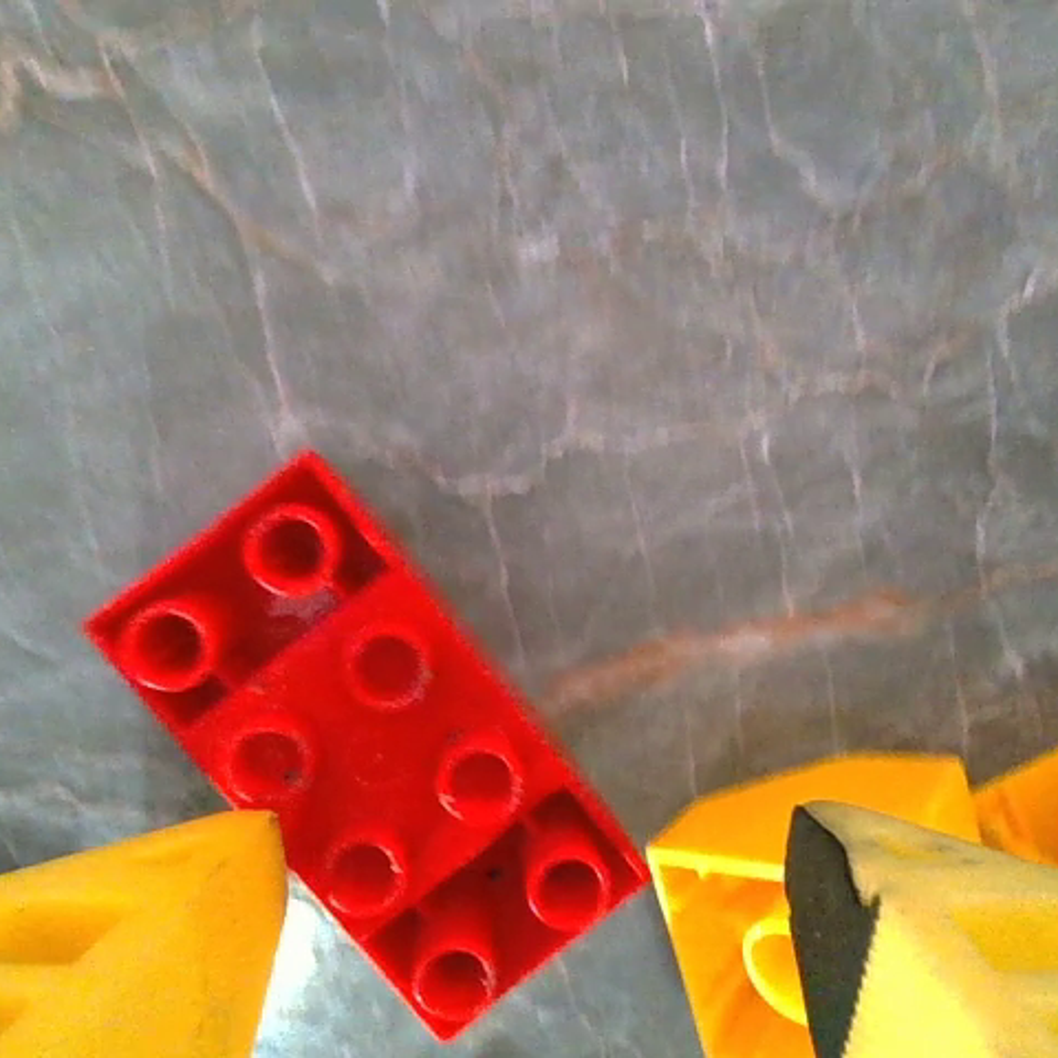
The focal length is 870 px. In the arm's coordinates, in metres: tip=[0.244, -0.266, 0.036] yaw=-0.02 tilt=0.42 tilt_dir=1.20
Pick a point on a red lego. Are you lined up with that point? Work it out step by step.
Red lego: at (373, 739)
Going straight down, the gripper lands at: (523, 840)
Error right in the image ≈ -0.016 m
Error up in the image ≈ 0.013 m
Image right, in the arm's axes = (cos(yaw), sin(yaw)) = (cos(-0.02), sin(-0.02)) = (1.000, -0.020)
Image up, in the arm's axes = (-sin(yaw), cos(yaw)) = (0.020, 1.000)
Move = error right · image right + error up · image up = -0.016 · (1.000, -0.020) + 0.013 · (0.020, 1.000) = (-0.016, 0.013) m
Goal = tip + move = (0.244, -0.266) + (-0.016, 0.013) = (0.228, -0.253) m
Length of the move = √((-0.016)² + 0.013²) = 0.021 m
Lined up (within 0.02 m)? 0.021 ≥ 0.02, so no
